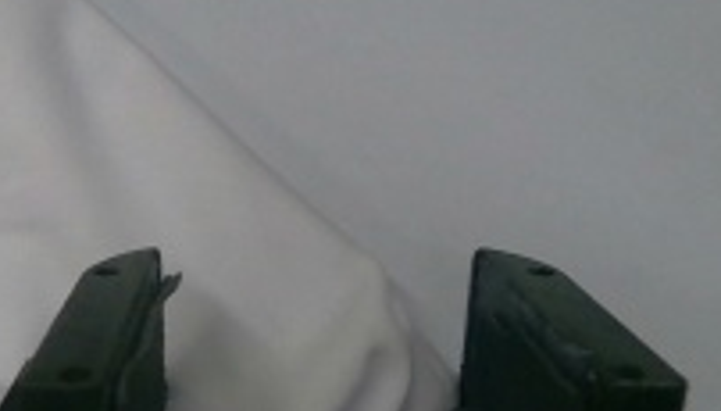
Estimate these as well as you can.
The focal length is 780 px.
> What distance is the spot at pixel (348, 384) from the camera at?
9 cm
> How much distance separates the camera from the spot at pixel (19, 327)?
10 cm
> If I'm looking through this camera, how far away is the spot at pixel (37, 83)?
12 cm
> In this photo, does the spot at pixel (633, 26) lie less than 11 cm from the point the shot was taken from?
no
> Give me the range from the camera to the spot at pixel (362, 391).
9 cm
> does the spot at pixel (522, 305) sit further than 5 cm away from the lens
yes
